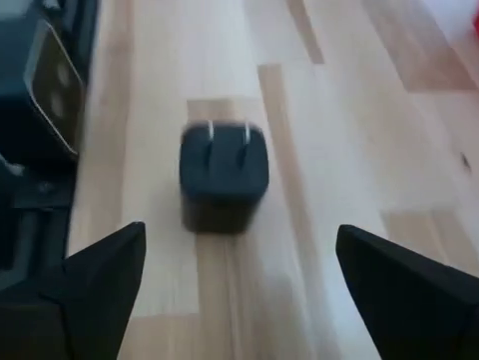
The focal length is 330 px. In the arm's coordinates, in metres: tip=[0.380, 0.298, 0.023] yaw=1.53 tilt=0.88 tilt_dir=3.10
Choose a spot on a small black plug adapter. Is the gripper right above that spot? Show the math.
Small black plug adapter: pixel (223, 174)
Going straight down, the gripper lands at: (237, 264)
Offset right in the image ≈ -0.008 m
Offset up in the image ≈ 0.020 m
Image right, in the arm's axes = (cos(yaw), sin(yaw)) = (cos(1.53), sin(1.53)) = (0.041, 0.999)
Image up, in the arm's axes = (-sin(yaw), cos(yaw)) = (-0.999, 0.041)
Move = offset right × image right + offset up × image up = -0.008 × (0.041, 0.999) + 0.020 × (-0.999, 0.041) = (-0.020, -0.007) m
Target = tip + move = (0.380, 0.298) + (-0.020, -0.007) = (0.360, 0.291) m
Distance to move = √((-0.020)² + (-0.007)²) = 0.021 m
Lined up (within 0.02 m)? 0.021 ≥ 0.02, so no
